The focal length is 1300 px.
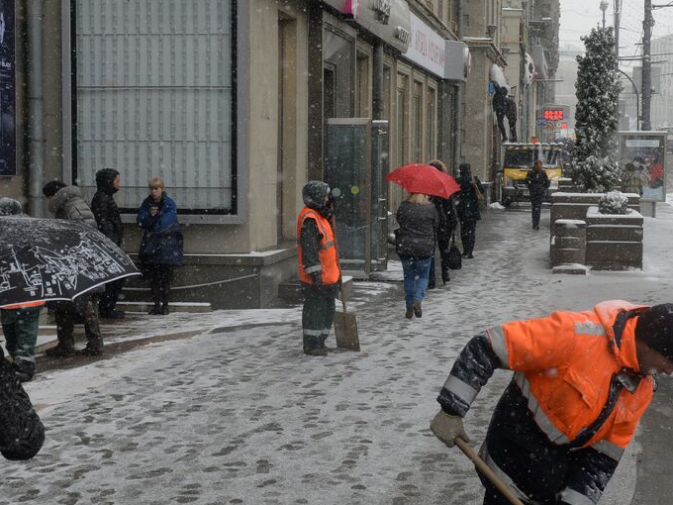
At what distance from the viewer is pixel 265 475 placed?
304 inches

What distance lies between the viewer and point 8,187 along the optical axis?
15.2 m

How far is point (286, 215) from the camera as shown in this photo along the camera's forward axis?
59.0 feet

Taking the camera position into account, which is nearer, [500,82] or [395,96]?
[395,96]

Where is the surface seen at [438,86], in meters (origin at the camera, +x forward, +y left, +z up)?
(35.34, -2.79, 4.50)

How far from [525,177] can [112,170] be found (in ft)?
96.2

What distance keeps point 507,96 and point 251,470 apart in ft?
130

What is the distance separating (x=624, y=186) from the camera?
98.5ft

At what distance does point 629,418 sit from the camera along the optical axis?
14.3 feet

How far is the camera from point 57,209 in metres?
12.4

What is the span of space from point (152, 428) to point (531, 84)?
6442cm

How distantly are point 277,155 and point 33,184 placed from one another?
355 centimetres

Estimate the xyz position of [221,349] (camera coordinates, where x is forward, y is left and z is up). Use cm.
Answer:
(1267, 112, -94)

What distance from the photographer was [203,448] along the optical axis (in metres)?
8.48

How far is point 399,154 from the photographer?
28022mm

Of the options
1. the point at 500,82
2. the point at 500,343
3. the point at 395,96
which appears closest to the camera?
the point at 500,343

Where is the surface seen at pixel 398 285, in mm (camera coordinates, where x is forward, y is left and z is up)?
(19056, -913, -489)

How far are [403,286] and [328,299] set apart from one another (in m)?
5.94

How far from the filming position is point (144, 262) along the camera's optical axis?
15131mm

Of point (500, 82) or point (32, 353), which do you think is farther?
point (500, 82)

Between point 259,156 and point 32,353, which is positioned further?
point 259,156

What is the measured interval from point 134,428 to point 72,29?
823cm

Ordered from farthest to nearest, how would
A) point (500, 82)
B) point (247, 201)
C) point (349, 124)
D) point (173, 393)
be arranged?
point (500, 82) → point (349, 124) → point (247, 201) → point (173, 393)
